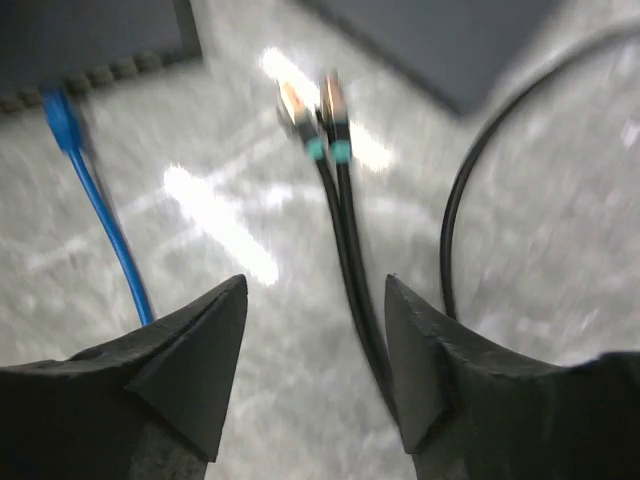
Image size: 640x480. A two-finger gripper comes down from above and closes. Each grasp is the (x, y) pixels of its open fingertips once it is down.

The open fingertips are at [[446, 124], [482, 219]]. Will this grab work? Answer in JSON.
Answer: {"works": false, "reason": "blocked"}

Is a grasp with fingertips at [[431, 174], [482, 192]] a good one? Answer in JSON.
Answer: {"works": true}

